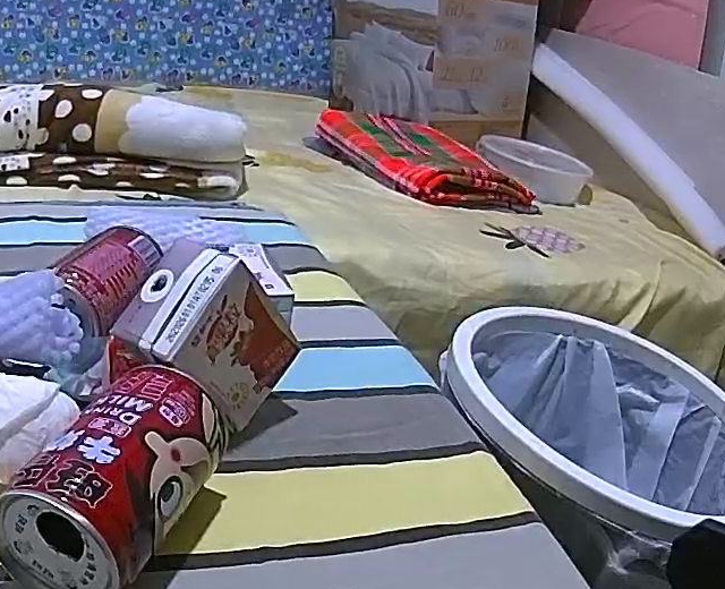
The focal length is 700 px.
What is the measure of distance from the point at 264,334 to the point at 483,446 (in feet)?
0.427

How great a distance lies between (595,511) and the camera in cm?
32.5

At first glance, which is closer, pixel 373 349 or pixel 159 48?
pixel 373 349

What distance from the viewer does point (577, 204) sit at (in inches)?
53.59

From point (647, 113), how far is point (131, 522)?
54.88 inches

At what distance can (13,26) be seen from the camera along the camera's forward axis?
1.327 metres

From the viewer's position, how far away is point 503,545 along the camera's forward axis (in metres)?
0.281

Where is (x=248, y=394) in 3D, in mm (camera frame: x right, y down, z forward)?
(-50, 44, 304)

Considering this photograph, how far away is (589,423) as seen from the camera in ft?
1.757

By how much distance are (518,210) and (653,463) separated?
69.8 cm

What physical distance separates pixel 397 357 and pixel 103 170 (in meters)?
0.589

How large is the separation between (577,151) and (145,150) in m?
1.001

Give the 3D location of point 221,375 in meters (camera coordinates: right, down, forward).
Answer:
(-0.059, 0.034, 0.285)

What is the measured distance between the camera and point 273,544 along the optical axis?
0.249m

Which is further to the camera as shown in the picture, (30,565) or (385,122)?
(385,122)

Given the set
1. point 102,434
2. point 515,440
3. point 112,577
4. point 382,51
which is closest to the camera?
point 112,577

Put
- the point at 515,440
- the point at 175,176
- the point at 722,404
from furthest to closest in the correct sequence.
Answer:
the point at 175,176, the point at 722,404, the point at 515,440

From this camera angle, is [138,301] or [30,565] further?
[138,301]

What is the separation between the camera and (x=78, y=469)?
187 mm

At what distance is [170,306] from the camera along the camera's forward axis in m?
0.260

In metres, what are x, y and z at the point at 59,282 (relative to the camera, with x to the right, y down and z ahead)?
(-0.128, -0.007, 0.279)

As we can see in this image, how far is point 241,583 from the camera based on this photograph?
22.6cm

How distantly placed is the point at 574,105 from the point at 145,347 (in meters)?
1.402
